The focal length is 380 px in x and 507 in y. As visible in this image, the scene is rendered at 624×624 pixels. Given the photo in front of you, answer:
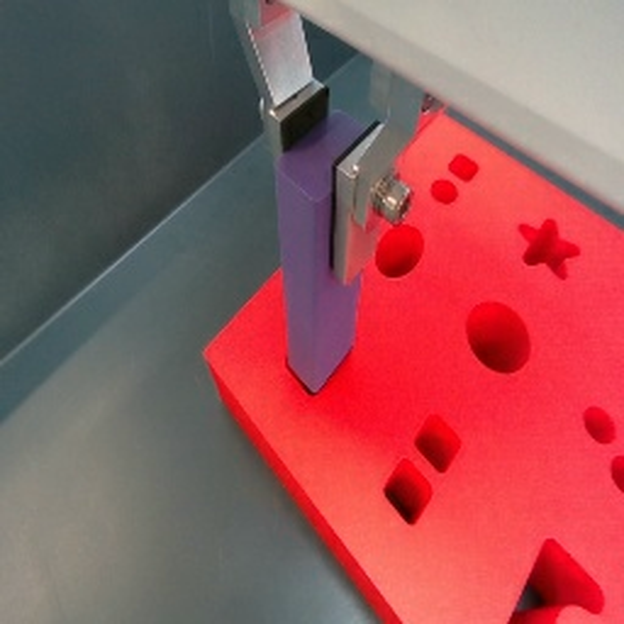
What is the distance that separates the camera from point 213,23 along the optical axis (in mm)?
301

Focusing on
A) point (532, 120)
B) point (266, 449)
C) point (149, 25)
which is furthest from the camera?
point (149, 25)

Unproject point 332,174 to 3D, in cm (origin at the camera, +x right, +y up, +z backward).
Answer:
(0.9, 3.3, -12.2)

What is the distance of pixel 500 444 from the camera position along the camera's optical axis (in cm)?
18.9

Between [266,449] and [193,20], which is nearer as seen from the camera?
[266,449]

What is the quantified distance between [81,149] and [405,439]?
258mm

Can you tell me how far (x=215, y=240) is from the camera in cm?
31.3

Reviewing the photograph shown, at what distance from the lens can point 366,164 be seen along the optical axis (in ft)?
0.367

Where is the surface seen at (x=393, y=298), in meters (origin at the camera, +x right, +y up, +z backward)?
(0.053, 0.006, -0.226)

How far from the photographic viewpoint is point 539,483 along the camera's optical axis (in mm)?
181

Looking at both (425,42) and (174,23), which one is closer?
(425,42)

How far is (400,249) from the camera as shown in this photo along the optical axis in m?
0.262

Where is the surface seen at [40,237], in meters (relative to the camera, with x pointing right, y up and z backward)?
(-0.186, 0.039, -0.264)

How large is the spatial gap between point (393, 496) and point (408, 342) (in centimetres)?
6.8

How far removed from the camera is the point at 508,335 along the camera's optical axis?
229 mm

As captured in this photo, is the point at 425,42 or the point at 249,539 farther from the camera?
the point at 249,539

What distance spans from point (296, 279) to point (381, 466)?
85 mm

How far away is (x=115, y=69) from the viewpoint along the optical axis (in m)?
0.264

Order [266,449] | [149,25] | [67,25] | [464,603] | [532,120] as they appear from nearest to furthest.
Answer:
[532,120], [464,603], [266,449], [67,25], [149,25]

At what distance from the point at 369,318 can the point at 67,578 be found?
0.205m

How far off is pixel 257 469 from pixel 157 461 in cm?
6.4

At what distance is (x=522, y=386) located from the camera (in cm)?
20.1

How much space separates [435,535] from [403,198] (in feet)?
0.401
